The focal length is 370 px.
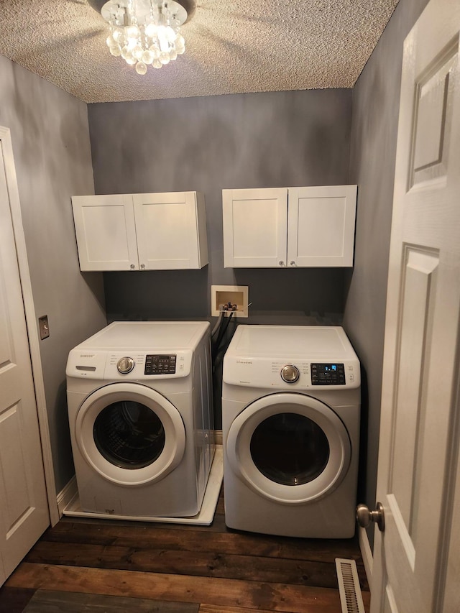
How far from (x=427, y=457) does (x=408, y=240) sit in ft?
1.32

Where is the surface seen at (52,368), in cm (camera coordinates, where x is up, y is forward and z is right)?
(-34, 208, -98)

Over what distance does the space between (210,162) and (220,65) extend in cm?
60

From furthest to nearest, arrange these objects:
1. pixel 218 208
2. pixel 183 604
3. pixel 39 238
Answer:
pixel 218 208, pixel 39 238, pixel 183 604

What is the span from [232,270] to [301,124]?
996 mm

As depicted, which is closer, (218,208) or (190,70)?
(190,70)

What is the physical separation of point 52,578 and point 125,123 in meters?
2.55

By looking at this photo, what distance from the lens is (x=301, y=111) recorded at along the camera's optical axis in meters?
2.27

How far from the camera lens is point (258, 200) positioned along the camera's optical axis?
2.09m

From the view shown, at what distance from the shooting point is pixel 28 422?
190 cm

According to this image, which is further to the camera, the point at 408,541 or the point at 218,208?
the point at 218,208

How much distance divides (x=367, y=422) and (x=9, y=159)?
6.98 feet

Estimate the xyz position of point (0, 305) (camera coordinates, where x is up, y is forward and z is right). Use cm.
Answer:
(0, 170, -104)

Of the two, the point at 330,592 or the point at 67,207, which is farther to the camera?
the point at 67,207

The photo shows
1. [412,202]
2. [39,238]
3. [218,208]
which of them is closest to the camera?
[412,202]

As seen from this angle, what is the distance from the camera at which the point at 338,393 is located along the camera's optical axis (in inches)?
69.4

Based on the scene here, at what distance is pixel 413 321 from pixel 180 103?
2.18 meters

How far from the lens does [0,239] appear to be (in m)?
1.70

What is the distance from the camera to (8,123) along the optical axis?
1.74 m

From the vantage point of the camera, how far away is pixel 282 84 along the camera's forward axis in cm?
216

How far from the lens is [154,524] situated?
6.92 ft

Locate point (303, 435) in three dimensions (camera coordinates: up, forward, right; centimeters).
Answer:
(-65, 190, 37)

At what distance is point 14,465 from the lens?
180cm
